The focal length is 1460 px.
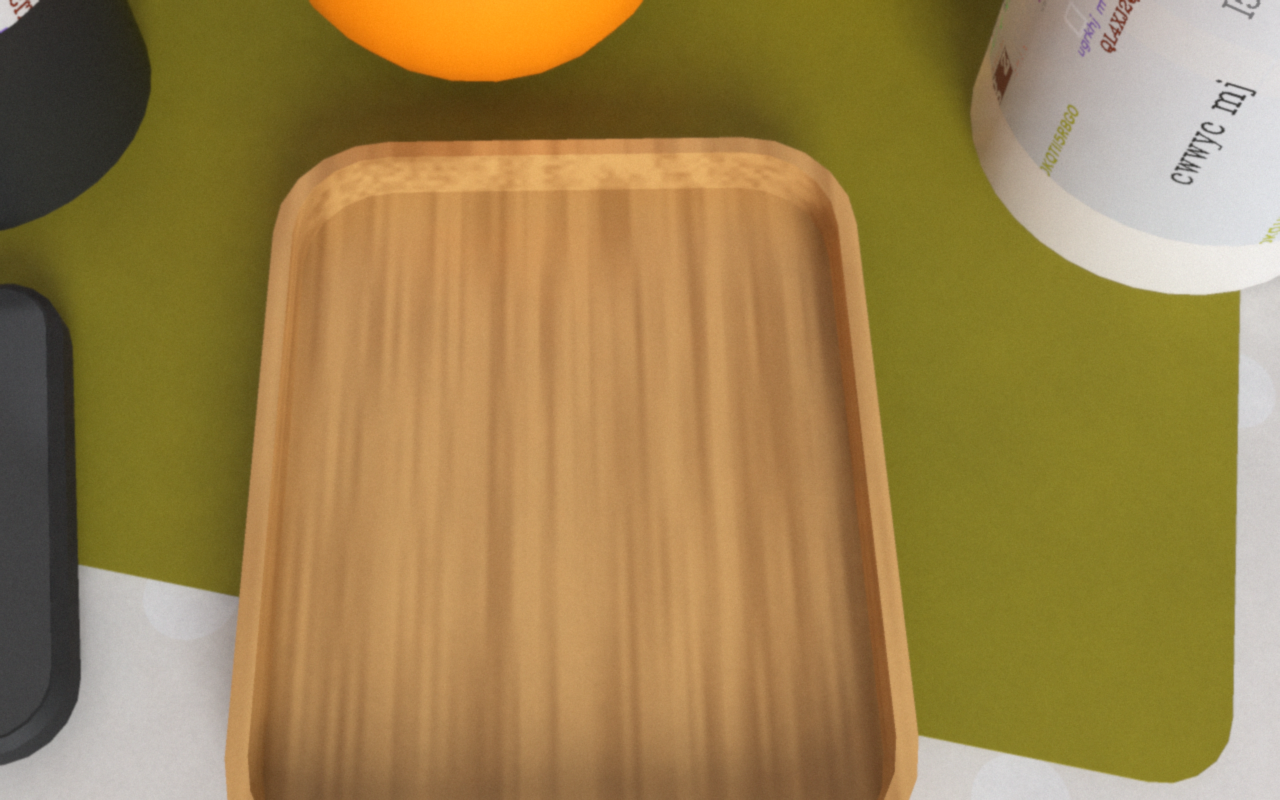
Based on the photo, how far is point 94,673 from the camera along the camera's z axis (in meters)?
0.212

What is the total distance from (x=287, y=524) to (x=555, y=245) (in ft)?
0.208

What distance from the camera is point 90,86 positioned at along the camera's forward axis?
9.30 inches

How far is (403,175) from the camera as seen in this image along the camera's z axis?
0.242 m

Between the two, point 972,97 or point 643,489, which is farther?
point 972,97

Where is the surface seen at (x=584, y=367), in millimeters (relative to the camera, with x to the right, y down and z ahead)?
(-9, -5, 233)

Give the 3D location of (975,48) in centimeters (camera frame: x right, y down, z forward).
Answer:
(6.1, -6.4, 26.8)

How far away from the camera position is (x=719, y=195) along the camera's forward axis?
24.8 centimetres

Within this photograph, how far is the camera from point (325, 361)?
23.2 cm

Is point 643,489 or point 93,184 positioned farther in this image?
point 93,184

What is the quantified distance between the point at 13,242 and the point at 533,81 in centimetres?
9.3

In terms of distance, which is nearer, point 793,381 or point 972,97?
point 793,381

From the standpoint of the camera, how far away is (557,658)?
211mm

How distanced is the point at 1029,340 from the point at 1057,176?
27 mm

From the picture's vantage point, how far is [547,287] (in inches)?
9.41

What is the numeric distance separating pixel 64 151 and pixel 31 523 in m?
0.064

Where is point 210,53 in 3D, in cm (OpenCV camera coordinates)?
(-7.7, -6.2, 26.3)

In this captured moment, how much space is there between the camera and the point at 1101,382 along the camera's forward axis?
23.7 cm

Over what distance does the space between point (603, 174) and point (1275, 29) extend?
0.343ft

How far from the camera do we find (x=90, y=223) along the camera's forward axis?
0.246 metres
